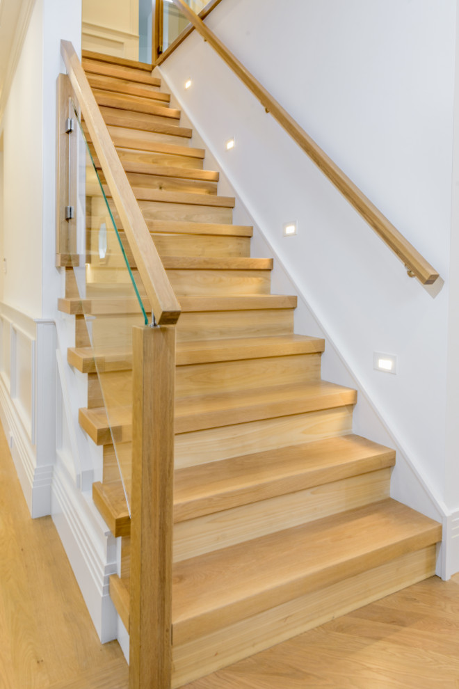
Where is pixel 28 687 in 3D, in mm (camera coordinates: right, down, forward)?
(-543, 927, 1355)

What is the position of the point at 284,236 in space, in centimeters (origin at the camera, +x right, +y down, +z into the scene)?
(31, -62, 287)

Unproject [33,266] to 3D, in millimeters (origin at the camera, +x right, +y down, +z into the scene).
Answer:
(-1007, -401, 2566)

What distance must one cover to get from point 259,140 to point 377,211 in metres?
1.39

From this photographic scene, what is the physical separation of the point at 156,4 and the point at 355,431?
520 cm

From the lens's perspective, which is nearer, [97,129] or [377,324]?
[97,129]

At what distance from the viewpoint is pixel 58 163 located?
2.23 meters

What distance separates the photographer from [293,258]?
2791 millimetres

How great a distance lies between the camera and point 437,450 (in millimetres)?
1932

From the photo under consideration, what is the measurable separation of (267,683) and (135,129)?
350cm

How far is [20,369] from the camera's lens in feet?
10.2

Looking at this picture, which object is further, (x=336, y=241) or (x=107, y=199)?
(x=336, y=241)

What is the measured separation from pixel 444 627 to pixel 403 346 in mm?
1012

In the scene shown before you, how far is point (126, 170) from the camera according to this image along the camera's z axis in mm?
3156

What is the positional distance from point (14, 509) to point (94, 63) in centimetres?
392

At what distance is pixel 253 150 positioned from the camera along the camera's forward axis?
317cm

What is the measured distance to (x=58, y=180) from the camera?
2.25m

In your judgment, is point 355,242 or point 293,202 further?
point 293,202

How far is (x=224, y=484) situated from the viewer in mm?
1705

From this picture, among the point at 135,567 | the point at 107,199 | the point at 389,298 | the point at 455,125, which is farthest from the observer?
the point at 389,298

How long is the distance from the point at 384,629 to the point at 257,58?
3127 millimetres

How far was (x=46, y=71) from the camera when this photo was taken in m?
2.30

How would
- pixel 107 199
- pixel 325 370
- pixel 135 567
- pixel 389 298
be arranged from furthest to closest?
pixel 325 370 → pixel 389 298 → pixel 107 199 → pixel 135 567
